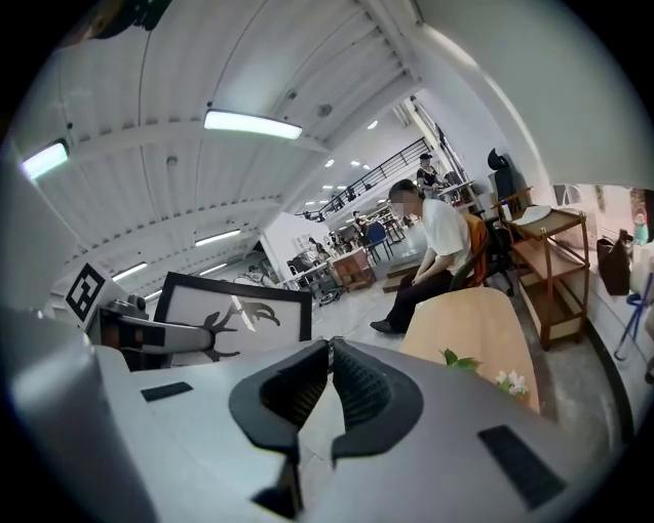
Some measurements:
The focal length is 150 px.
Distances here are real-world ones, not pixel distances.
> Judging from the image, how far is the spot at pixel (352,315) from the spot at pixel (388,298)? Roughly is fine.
0.6 m.
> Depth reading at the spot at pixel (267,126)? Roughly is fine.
1.4 m.
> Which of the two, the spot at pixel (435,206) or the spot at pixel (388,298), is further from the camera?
The spot at pixel (388,298).
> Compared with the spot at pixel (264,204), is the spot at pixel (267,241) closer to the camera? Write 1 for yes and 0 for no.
0
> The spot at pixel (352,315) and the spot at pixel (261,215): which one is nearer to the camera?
The spot at pixel (352,315).
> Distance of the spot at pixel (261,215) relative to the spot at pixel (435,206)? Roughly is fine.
4.5 m.
